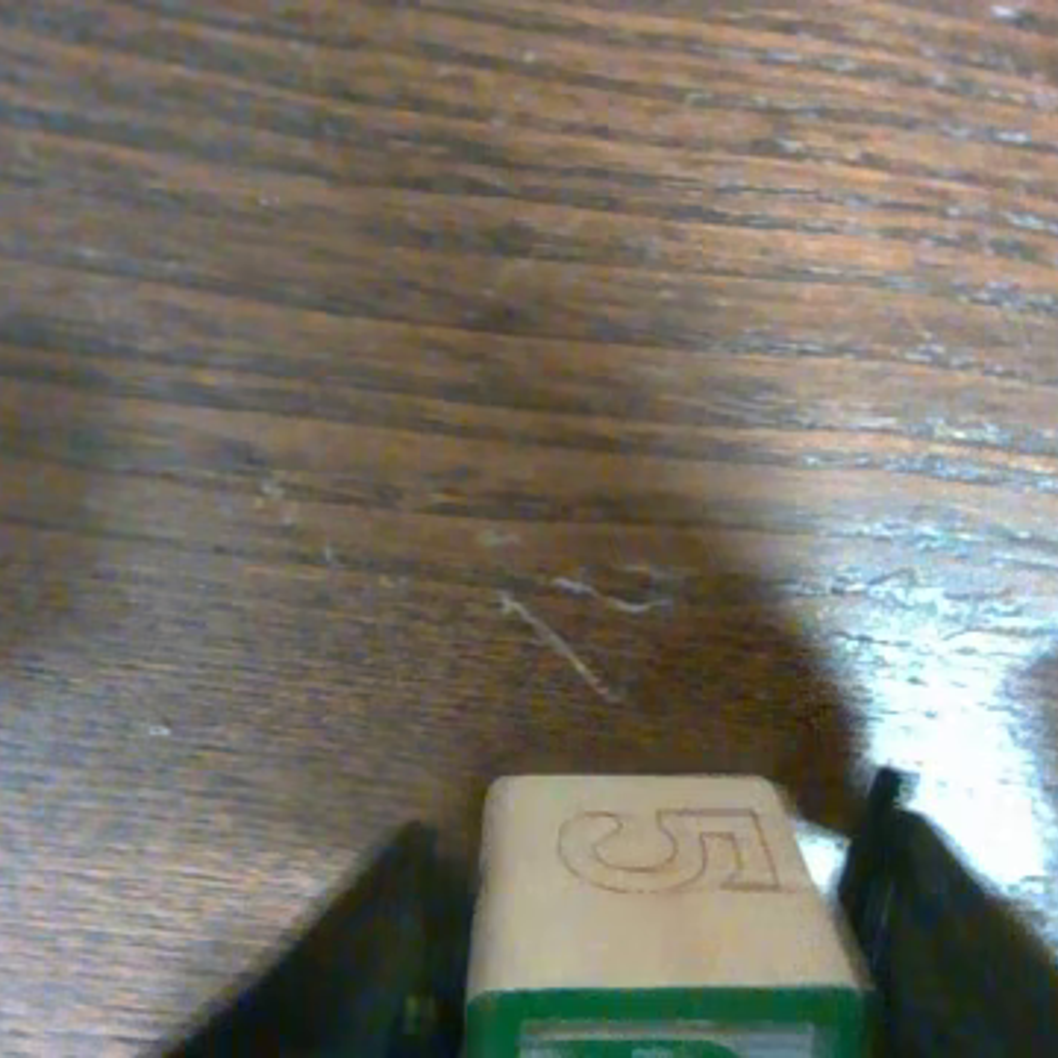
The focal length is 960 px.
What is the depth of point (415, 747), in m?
0.10
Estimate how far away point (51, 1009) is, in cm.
10.6
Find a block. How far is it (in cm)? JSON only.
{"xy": [656, 936], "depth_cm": 7.5}
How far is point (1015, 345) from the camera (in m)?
0.09
